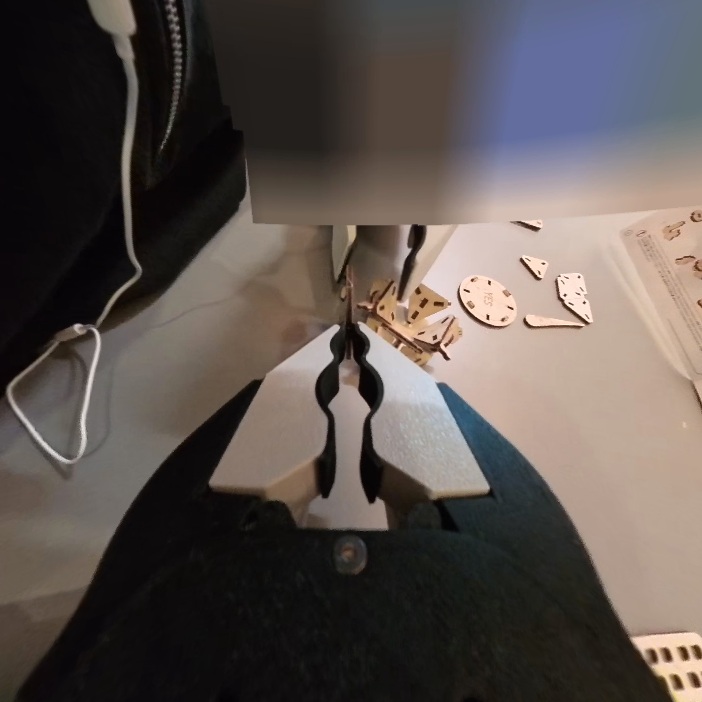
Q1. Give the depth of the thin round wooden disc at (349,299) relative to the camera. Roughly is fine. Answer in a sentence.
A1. I'd estimate 0.15 m.

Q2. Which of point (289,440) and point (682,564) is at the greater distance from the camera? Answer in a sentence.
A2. Point (682,564) is farther.

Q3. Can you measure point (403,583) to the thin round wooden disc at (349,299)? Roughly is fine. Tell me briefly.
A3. 0.12 m or so.

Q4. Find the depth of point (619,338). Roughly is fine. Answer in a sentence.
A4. It's roughly 0.27 m from the lens.

